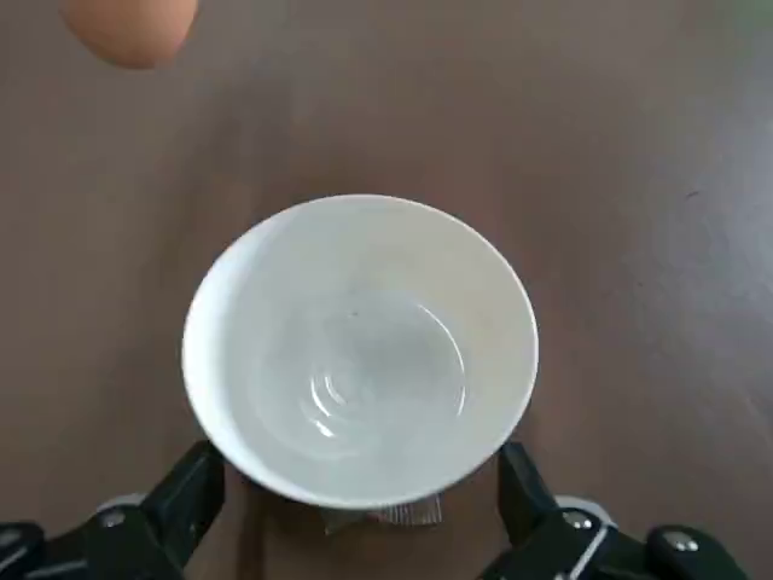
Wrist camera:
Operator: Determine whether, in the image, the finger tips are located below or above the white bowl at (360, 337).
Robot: below
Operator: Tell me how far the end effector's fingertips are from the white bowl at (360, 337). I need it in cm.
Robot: 4.2
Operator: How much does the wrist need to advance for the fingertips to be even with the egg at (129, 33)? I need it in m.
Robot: 0.025
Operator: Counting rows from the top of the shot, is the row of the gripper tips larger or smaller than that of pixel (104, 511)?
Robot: smaller
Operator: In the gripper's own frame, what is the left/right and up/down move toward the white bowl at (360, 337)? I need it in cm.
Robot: left: 0.3, up: 3.2
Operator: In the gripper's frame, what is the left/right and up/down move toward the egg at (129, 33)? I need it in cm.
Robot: left: 8.4, up: 14.2
